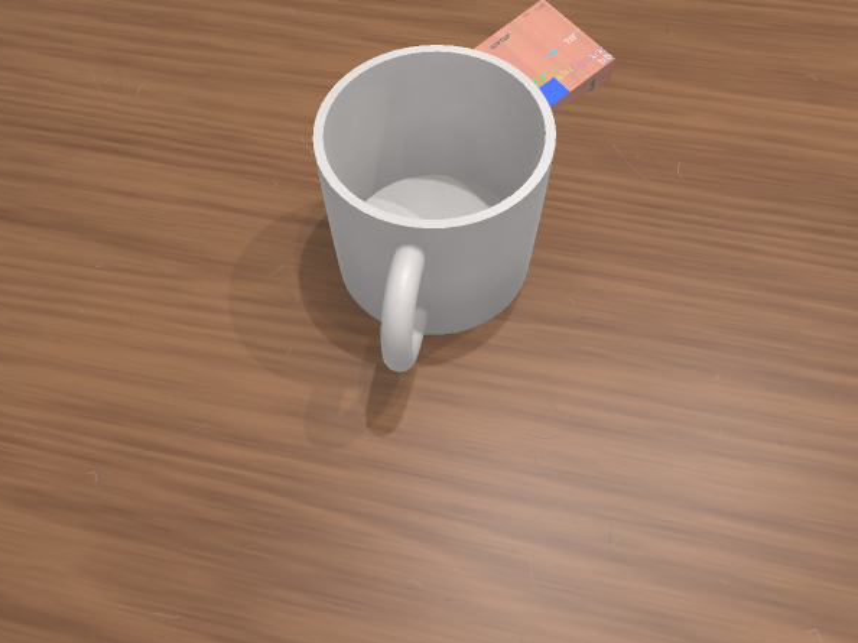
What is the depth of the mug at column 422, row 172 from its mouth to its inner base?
6.2 centimetres.
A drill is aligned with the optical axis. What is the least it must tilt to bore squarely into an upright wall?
60 deg.
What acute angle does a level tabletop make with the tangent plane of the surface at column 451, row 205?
0 deg.
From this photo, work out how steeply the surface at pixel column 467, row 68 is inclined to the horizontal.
90 deg.
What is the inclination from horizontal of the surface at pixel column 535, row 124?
89 deg.
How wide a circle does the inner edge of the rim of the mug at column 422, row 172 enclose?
7.2 centimetres.
